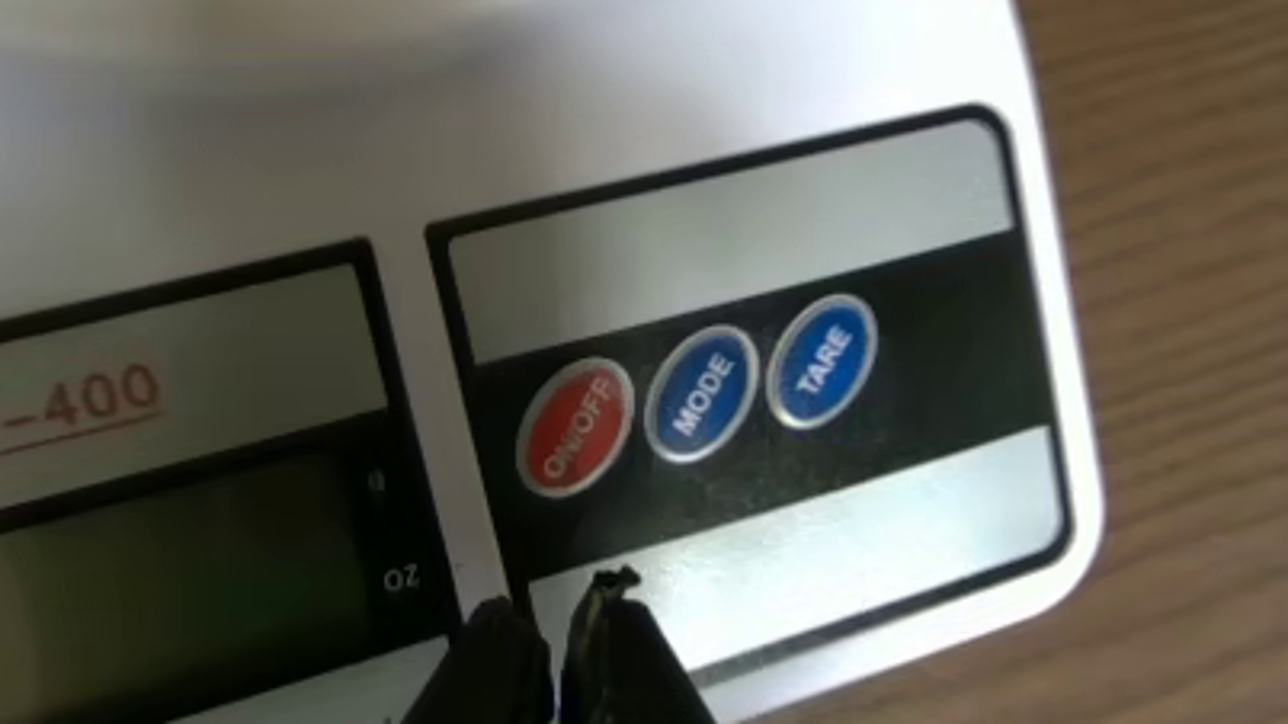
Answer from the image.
The length of the TARE button at [825, 357] is what? I need it in centimeters.
1.6 cm
What's the straight distance from the TARE button at [825, 357] over to the scale at [142, 334]? I need it in centimeters.
7.1 cm
From where this photo was taken, how far away is the scale? I need it in centimeters.
9.9 cm
